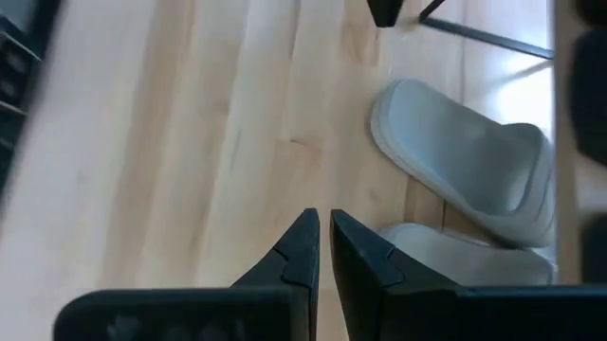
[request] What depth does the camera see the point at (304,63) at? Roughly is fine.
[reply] 11 in
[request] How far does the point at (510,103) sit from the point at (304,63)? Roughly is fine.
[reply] 9 in
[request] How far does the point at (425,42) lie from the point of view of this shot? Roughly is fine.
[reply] 13 in
